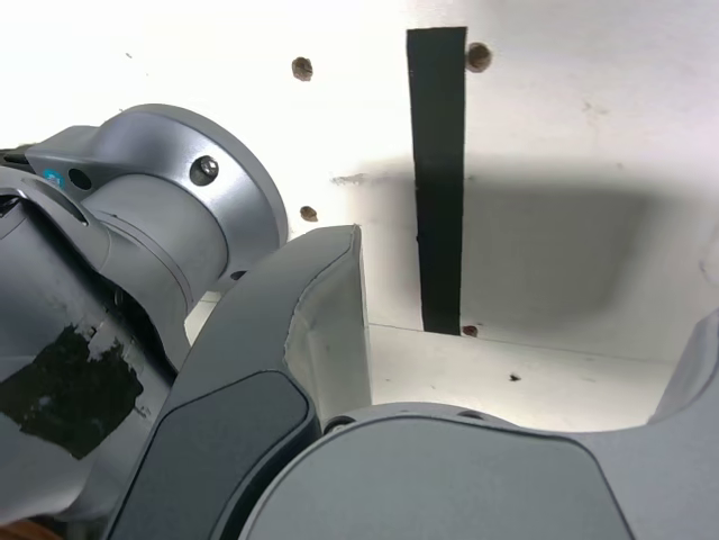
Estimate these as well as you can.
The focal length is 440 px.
<question>Tell me how wide the black strip is. I need it in cm.</question>
<answer>The black strip is roughly 2.0 cm across.</answer>
